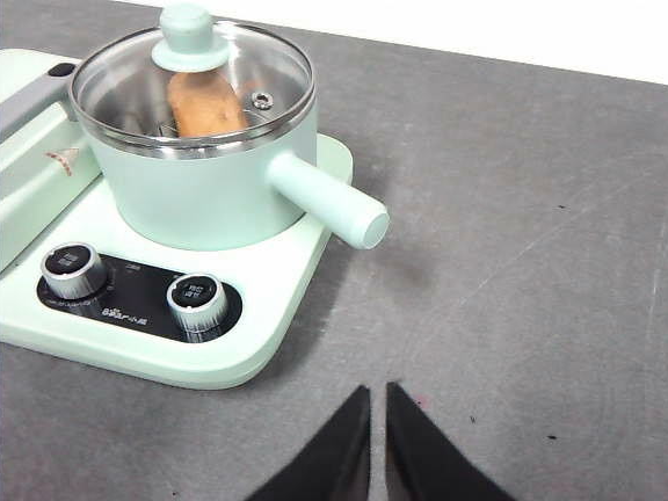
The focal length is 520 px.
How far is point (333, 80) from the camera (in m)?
0.65
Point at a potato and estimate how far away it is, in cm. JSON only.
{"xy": [205, 104], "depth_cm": 34.8}
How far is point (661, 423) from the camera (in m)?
0.36
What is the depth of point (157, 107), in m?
0.40
